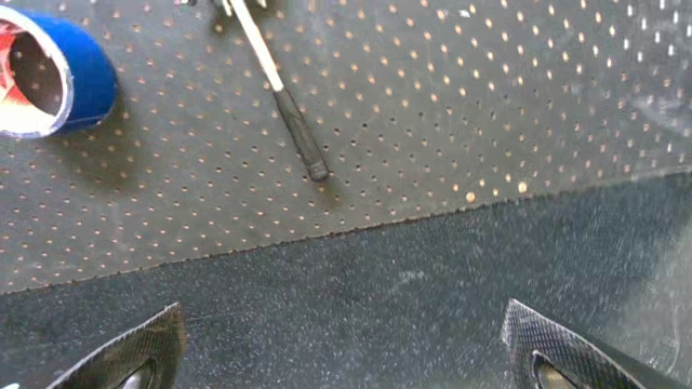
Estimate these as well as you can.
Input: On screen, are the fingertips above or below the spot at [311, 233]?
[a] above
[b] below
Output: b
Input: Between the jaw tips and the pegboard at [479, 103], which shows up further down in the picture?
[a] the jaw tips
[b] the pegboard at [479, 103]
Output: a
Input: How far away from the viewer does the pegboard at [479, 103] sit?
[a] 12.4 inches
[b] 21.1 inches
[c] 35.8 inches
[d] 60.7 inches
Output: a
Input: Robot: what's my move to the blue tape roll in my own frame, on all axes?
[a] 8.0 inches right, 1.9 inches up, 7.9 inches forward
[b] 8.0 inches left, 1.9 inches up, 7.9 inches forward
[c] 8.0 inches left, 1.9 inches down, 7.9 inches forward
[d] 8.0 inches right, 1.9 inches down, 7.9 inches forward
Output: b
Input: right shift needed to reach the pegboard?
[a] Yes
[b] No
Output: a
